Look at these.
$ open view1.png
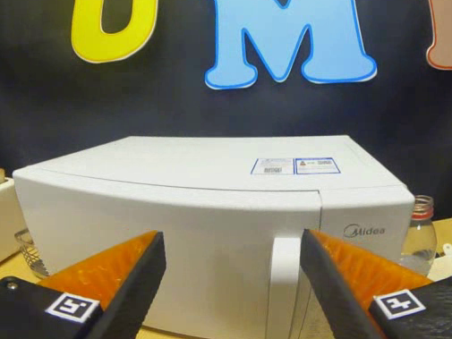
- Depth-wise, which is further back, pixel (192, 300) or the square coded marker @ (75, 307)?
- Pixel (192, 300)
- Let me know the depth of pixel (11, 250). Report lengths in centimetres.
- About 46.0 centimeters
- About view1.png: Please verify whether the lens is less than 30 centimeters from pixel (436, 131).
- No
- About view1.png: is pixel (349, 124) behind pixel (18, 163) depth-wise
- No
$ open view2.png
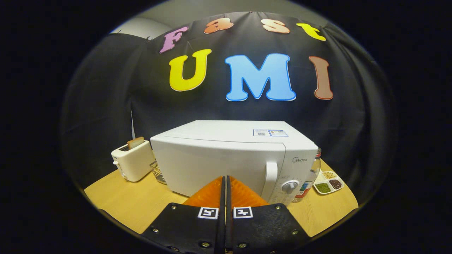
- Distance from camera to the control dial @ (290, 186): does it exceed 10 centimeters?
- Yes
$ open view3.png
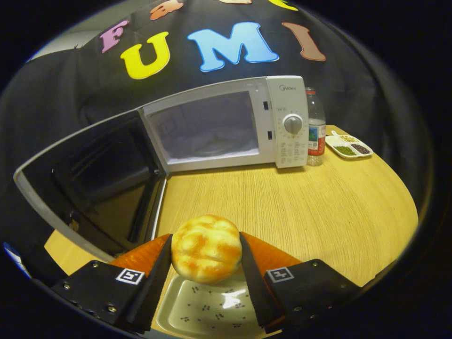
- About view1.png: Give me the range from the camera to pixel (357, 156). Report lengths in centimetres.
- About 29.8 centimeters
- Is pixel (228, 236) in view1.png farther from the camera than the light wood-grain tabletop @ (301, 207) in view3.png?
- No
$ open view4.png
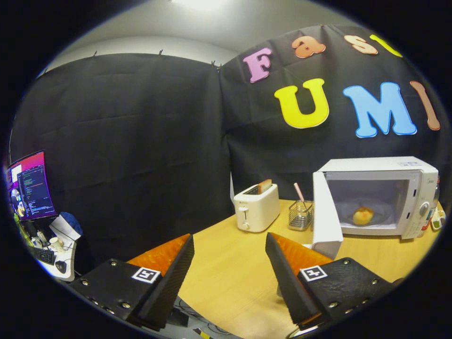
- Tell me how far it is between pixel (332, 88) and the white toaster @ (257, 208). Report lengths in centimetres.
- About 76.1 centimeters
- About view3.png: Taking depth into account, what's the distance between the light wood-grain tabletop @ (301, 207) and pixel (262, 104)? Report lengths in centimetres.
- About 23.5 centimeters
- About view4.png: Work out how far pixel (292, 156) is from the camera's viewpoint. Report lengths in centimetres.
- About 79.7 centimeters
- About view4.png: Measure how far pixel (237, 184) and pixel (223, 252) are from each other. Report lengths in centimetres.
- About 72.9 centimeters
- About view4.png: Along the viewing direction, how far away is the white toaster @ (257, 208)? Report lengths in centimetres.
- About 49.9 centimeters
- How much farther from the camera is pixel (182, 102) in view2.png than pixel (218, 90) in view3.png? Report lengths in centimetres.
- 37.7 centimeters
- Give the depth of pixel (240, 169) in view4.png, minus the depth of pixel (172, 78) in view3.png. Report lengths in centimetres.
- 51.3 centimeters
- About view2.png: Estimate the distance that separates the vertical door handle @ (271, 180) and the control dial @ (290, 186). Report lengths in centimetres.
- About 6.9 centimeters
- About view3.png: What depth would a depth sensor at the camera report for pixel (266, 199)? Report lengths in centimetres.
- About 30.0 centimeters
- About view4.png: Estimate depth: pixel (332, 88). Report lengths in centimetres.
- About 52.6 centimeters
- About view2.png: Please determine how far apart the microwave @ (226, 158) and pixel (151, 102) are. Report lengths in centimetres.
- About 78.6 centimeters
